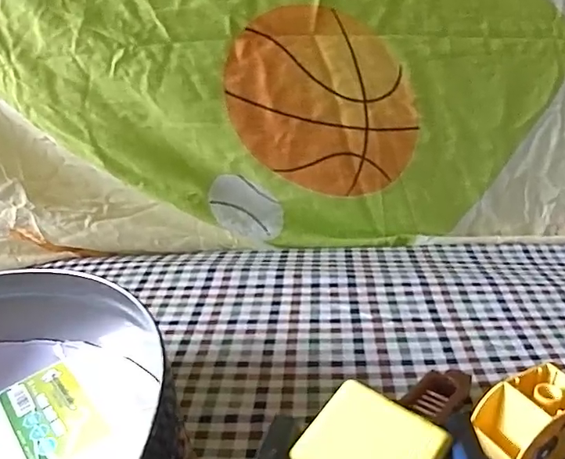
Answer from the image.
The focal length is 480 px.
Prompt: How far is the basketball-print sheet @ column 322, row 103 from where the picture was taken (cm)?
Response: Estimated at 36.4 centimeters.

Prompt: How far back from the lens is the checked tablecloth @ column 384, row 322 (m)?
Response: Maybe 0.310 meters.

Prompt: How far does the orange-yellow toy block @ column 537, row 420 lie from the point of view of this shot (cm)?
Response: 15.8 centimeters or so.

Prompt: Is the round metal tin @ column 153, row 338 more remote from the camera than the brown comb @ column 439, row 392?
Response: no

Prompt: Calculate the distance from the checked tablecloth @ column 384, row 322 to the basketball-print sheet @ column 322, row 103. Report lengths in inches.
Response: Looks like 6.9 inches.

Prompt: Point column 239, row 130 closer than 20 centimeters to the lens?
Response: no

